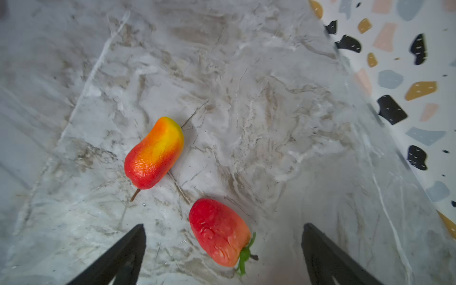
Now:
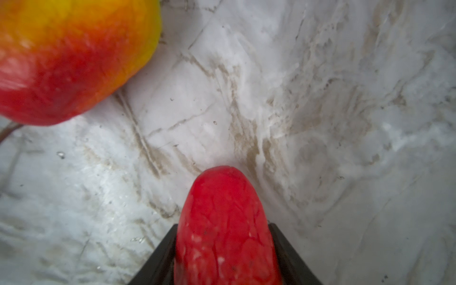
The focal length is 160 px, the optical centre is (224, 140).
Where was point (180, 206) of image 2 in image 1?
hidden
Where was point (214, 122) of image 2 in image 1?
[210, 171]
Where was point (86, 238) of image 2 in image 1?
[158, 246]
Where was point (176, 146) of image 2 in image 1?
[195, 187]
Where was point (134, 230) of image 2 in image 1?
[181, 236]
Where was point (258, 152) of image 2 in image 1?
[233, 180]
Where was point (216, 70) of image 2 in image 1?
[206, 149]
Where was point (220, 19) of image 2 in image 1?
[203, 129]
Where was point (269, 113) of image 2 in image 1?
[233, 161]
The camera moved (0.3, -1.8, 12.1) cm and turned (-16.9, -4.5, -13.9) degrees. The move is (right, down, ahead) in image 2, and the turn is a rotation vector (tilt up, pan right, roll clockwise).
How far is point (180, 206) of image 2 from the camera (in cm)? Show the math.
In image 1: hidden, so can't triangulate
Depth ≈ 10.3 cm
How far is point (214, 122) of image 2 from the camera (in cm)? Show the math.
In image 1: (210, 171)
Lens distortion: small
With the camera's turn undone = (210, 171) rotated by (16.9, 4.5, 13.9) degrees = (221, 121)
Disparity in x = 221 − 214 = 7 px, too small to triangulate
Depth ≈ 10.1 cm
